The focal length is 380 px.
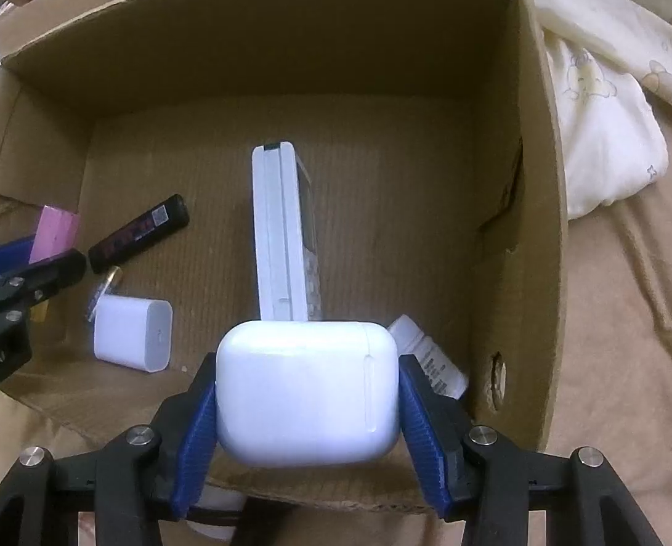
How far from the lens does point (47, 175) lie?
19.8 cm

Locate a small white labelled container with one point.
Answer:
[430,358]

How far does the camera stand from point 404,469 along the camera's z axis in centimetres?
11.2

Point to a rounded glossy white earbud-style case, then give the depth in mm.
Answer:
(307,392), 97 mm

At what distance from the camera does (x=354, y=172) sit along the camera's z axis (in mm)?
206

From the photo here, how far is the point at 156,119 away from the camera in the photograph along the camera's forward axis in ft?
0.76

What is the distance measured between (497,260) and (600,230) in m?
0.11

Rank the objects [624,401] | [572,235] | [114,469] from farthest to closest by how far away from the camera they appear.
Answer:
1. [572,235]
2. [624,401]
3. [114,469]

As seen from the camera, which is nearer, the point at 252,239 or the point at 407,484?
the point at 407,484

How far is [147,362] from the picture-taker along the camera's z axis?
0.619 feet

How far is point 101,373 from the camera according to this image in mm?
172

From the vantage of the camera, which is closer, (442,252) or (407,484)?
(407,484)

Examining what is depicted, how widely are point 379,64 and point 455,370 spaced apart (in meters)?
0.16

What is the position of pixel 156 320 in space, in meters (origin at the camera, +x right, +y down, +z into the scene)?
(-0.102, 0.027, 0.197)

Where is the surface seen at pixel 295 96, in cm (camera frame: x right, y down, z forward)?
(-2.4, -10.9, 21.5)

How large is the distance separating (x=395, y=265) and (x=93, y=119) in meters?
0.25

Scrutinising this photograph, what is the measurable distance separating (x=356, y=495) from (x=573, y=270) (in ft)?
0.56

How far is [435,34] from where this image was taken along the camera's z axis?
0.14 m

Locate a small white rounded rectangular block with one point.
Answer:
(133, 340)

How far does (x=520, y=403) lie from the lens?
0.343ft
